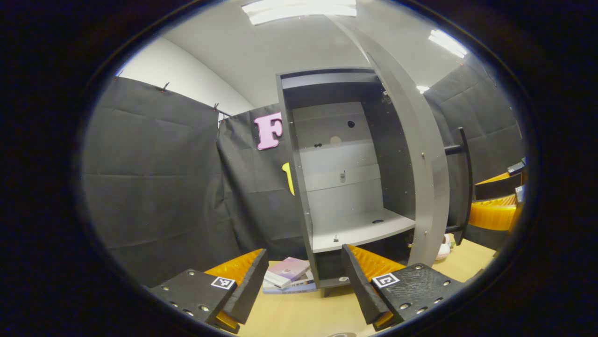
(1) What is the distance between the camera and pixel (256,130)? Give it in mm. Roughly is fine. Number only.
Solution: 1169
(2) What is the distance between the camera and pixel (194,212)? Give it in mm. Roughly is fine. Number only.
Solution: 735
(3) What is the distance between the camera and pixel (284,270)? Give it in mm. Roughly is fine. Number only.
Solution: 592
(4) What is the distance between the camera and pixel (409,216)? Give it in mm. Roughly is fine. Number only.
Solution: 403
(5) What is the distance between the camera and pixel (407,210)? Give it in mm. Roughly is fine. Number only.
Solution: 422
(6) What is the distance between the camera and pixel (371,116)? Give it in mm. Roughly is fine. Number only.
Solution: 607
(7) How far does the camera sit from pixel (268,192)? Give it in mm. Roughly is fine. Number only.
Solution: 1029
